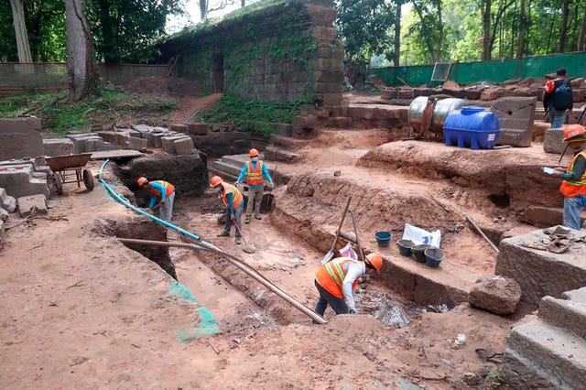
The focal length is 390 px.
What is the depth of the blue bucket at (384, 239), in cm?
662.9
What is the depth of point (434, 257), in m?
5.895
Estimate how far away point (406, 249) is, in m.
6.316
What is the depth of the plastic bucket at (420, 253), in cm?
605.5
